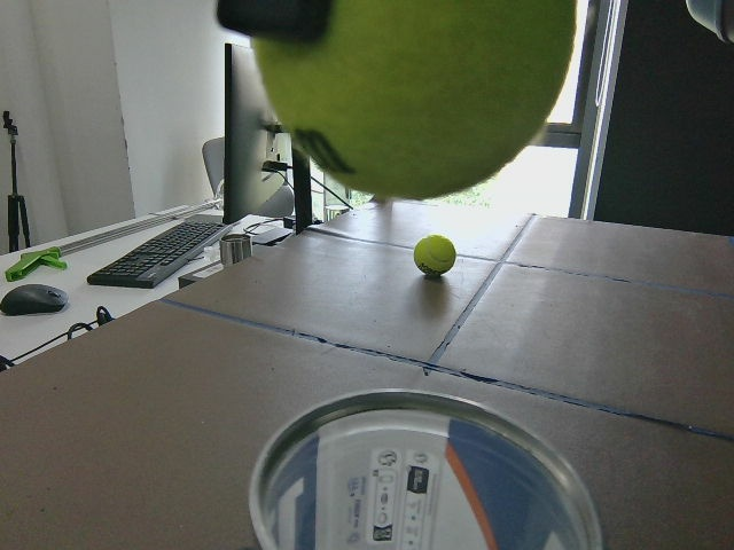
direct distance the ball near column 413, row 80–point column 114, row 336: 629 mm
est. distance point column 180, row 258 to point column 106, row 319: 456 mm
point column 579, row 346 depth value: 640 mm
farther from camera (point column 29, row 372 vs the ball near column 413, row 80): point column 29, row 372
